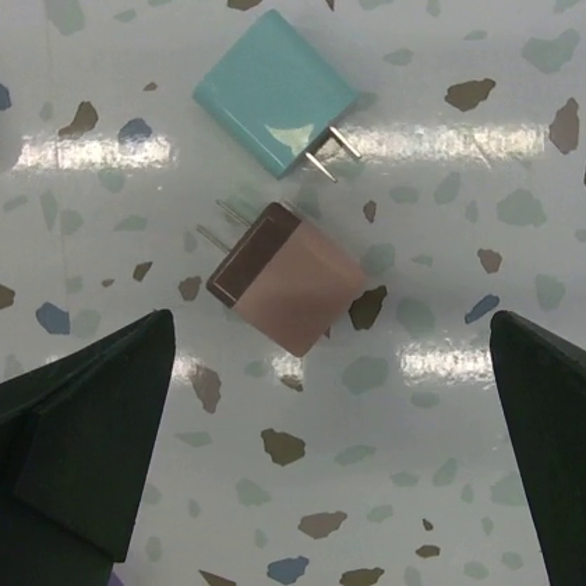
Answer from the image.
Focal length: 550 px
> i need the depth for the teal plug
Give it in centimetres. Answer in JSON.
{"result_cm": 18.5}
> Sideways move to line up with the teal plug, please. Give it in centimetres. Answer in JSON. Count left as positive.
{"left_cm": 2.0}
